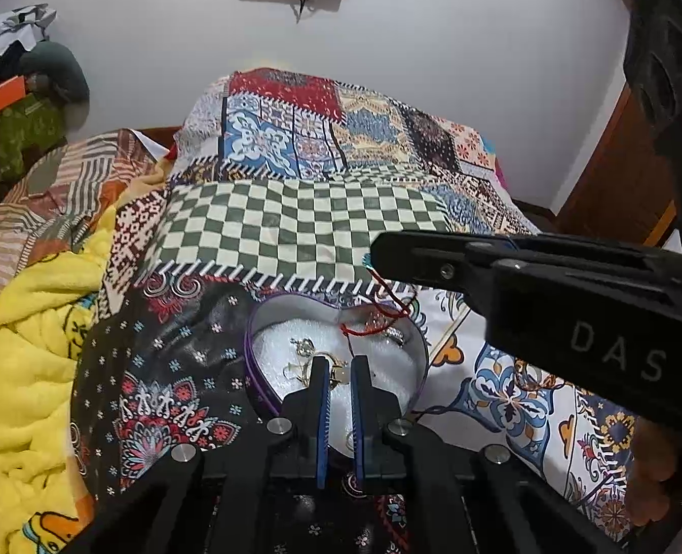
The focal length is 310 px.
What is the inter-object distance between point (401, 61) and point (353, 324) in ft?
4.71

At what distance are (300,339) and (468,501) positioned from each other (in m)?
0.12

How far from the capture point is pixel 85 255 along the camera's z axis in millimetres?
262

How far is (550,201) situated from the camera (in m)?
1.98

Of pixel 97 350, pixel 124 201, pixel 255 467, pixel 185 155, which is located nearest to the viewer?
pixel 255 467

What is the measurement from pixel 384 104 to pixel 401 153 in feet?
0.62

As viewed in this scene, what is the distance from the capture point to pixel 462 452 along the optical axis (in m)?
0.07

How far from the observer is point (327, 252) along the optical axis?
0.785 ft

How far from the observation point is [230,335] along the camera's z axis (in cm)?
18.0

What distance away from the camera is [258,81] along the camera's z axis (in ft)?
1.68

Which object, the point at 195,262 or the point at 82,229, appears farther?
the point at 82,229

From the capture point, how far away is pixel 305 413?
85 mm

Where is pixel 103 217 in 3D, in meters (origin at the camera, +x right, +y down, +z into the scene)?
(-0.375, -0.098, 0.380)

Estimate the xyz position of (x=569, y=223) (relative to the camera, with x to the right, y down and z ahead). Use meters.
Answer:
(1.648, -0.402, 1.783)

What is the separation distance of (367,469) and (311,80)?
729 mm

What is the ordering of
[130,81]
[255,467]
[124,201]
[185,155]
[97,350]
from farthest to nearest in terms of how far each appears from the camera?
[130,81] > [185,155] > [124,201] > [97,350] > [255,467]

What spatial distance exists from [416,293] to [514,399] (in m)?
0.12

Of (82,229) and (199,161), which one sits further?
(82,229)

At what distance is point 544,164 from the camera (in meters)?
1.71

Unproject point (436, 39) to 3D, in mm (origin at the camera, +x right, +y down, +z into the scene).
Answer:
(436, -1101, 1079)

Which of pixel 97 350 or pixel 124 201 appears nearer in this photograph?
pixel 97 350

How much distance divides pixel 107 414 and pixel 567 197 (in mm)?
2573

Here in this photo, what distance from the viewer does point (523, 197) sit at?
6.319 ft
